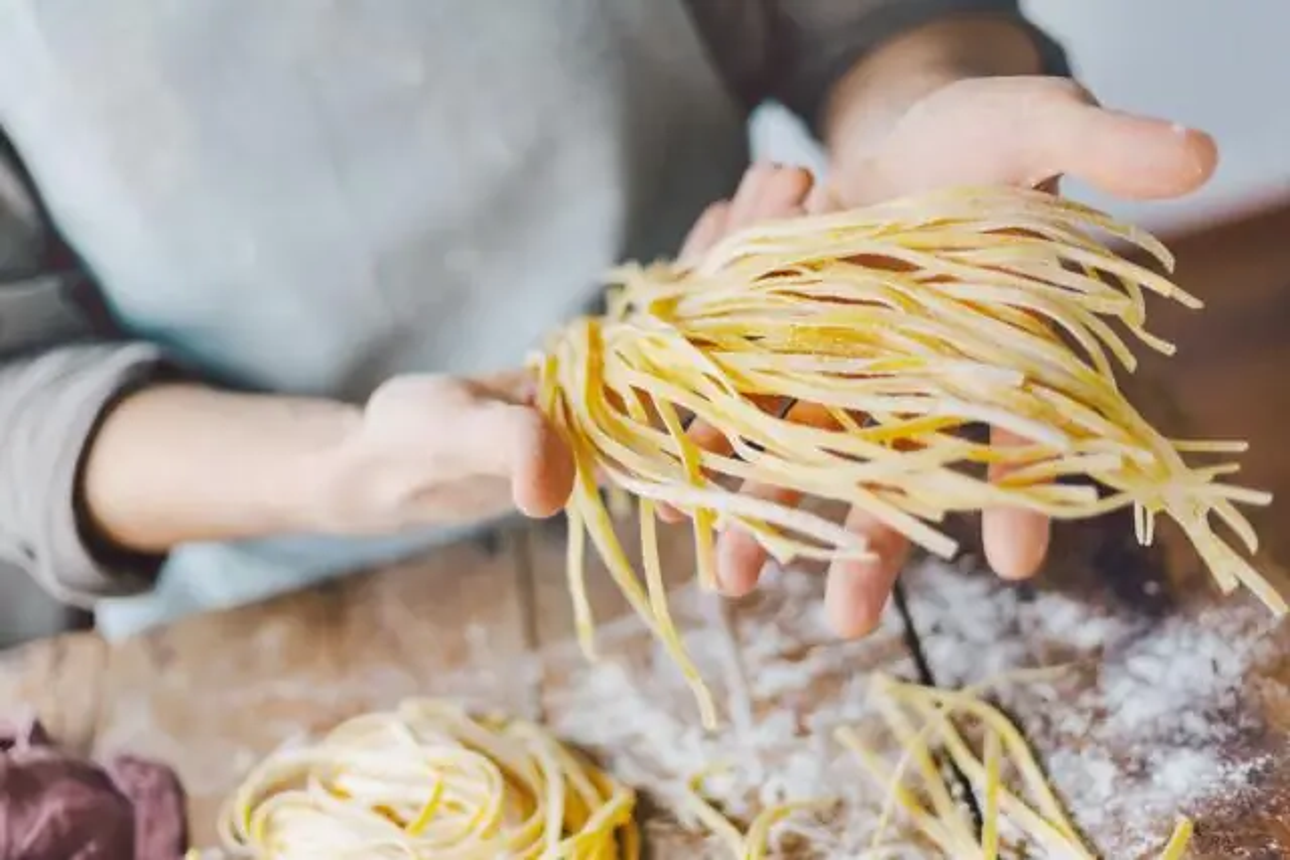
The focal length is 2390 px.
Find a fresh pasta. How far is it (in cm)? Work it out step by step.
Location: (877, 387)
Opposite edges: (545, 411), (1240, 448)
Size in the image = √((1240 − 545)² + (448 − 411)²) = 696 px
Real size ≈ 25.0 cm
Depth = focal length × real size ÷ size in the image = 2390 × 25.0 ÷ 696 = 85.8 cm
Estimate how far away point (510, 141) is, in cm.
107.6
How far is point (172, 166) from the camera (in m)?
1.048
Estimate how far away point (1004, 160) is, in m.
0.889
